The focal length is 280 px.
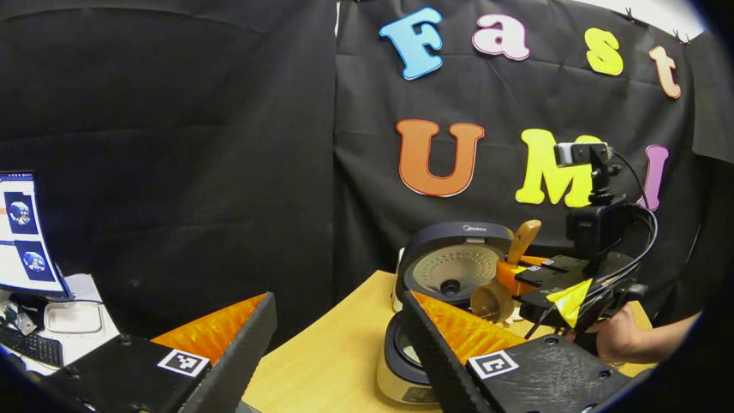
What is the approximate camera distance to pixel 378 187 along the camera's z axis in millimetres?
1005

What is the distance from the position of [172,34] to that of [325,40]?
59.8cm

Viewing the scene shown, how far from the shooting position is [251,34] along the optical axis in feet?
1.95

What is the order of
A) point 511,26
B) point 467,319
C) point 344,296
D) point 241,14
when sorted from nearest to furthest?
point 467,319
point 241,14
point 511,26
point 344,296

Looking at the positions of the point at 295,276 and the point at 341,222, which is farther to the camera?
the point at 341,222

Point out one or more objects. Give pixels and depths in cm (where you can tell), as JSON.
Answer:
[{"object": "rice cooker", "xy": [402, 369], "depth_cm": 35.9}, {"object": "wooden spoon", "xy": [523, 237]}, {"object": "wooden table", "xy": [326, 374], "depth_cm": 45.1}, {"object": "keyboard", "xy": [30, 343]}]

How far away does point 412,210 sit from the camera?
0.98m

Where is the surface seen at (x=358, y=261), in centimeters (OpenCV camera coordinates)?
(-3.2, 25.5, 108.8)

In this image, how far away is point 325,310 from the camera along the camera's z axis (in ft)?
3.66

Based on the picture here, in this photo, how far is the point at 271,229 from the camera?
0.84 metres

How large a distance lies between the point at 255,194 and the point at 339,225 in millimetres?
405

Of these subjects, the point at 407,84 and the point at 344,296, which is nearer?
the point at 407,84

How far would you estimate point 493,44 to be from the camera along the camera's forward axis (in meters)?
0.74

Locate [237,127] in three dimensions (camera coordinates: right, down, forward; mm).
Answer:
(-360, -245, 669)

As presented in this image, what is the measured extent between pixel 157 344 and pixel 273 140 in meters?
0.80

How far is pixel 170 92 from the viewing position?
47.4cm

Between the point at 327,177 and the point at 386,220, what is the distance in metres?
0.28

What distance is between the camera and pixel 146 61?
1.265 ft
